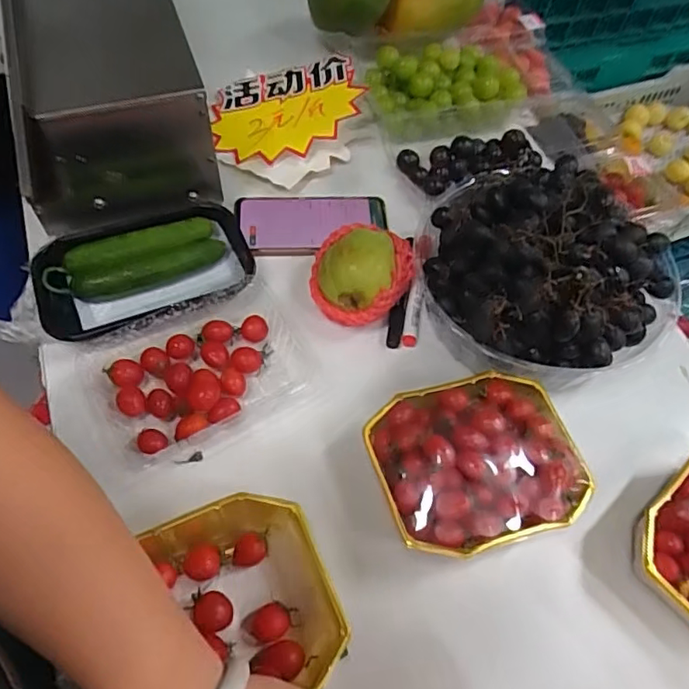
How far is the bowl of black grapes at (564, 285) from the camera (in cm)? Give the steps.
Edge pixels: (420, 272), (677, 272)
Physical span ≈ 23.6 cm
Span in pixels = 677 − 420 = 257 px
Focal length ≈ 560 px
Depth = focal length × physical span / span in pixels = 560 × 23.6 / 257 = 51.4 cm
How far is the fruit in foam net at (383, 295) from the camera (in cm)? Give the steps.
Edge pixels: (310, 276), (413, 276)
Physical span ≈ 9.8 cm
Span in pixels = 413 − 310 = 103 px
Depth = focal length × physical span / span in pixels = 560 × 9.8 / 103 = 53.3 cm
